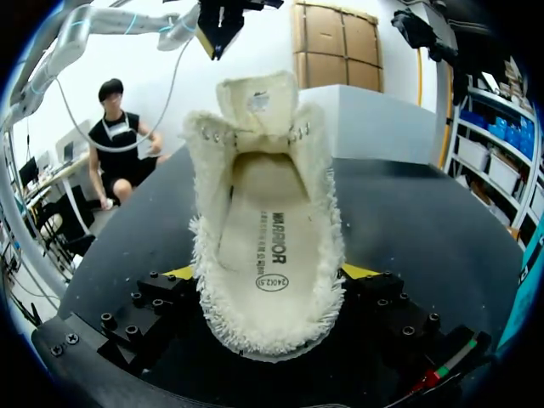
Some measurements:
Compute the depth of the tongue at pixel <255, 102> in camera coordinates.
Estimated at 15.0 cm.
Estimate how far the tongue at pixel <255, 102> lies from the spot at pixel <280, 132> in the physical scene.
Roughly 3.8 cm.
Find the depth of the spot at pixel <407, 260>.
11.6 cm, roughly.
Camera-to-spot at pixel <409, 235> range?
Roughly 14.1 cm.
From the camera's point of view, which is nearer: the spot at pixel <393, 268> or the spot at pixel <313, 336>?
The spot at pixel <313, 336>, I think.
what depth is the spot at pixel <280, 132> at
Around 16.3 cm.
Can you measure the spot at pixel <275, 315> to the spot at pixel <313, 336>?
Just about 2.1 cm.
